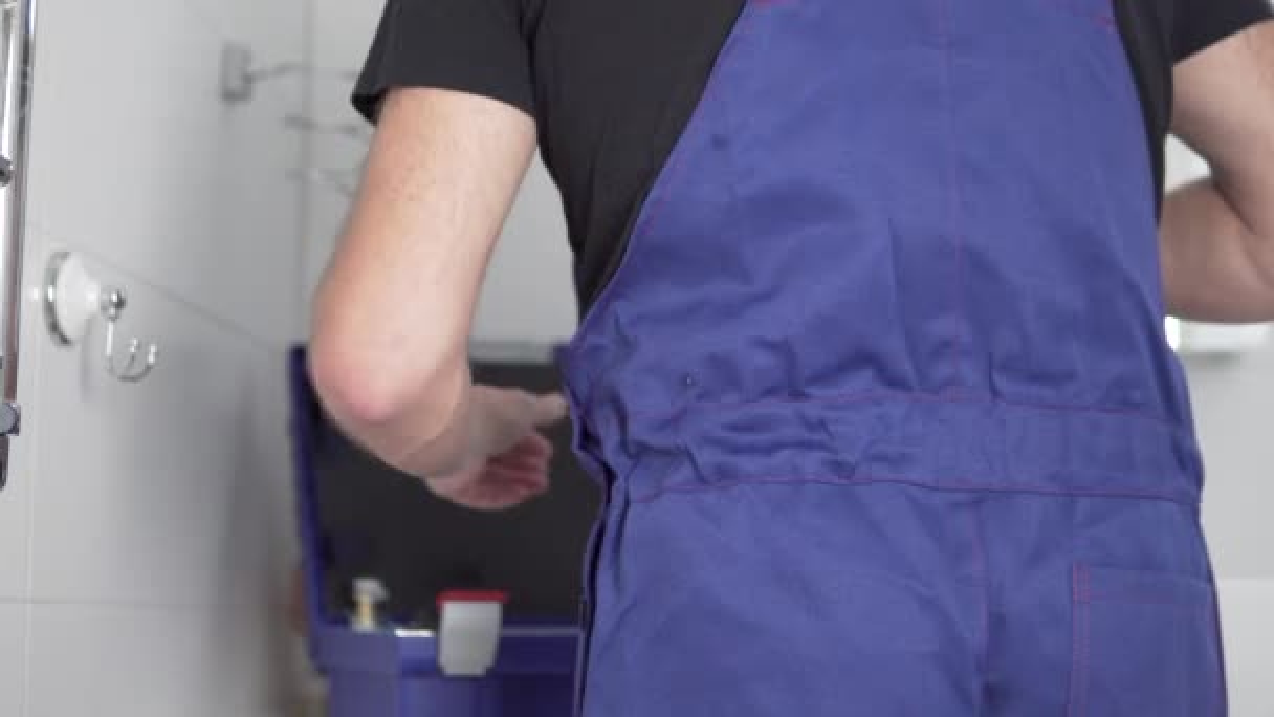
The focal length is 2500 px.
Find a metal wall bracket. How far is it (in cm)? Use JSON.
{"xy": [89, 307], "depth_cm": 154.6}
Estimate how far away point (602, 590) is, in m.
1.324
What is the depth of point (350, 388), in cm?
135.0
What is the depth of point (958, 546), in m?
1.267
